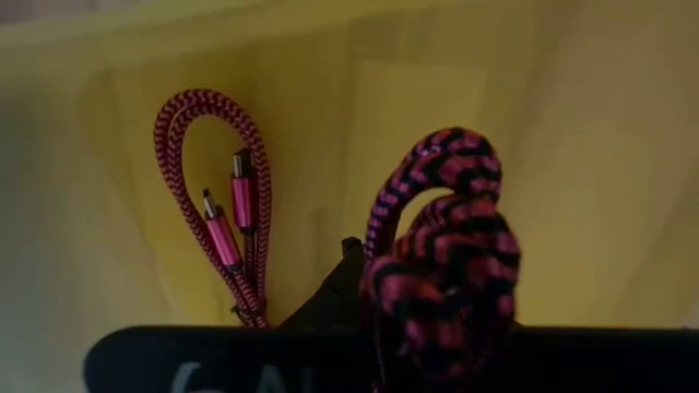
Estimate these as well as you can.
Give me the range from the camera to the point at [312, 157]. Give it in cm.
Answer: About 12 centimeters.
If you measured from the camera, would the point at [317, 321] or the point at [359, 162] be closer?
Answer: The point at [317, 321] is nearer the lens.
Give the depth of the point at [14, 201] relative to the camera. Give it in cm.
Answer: Estimated at 12 centimeters.
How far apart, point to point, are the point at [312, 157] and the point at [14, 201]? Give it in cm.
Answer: Looks like 10 centimeters.
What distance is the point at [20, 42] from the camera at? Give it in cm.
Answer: 10 centimeters from the camera.
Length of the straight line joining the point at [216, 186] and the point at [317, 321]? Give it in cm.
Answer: Somewhere around 7 centimeters.
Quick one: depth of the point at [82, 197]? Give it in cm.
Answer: About 12 centimeters from the camera.
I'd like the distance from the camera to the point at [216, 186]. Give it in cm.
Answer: The point at [216, 186] sits about 12 centimeters away.
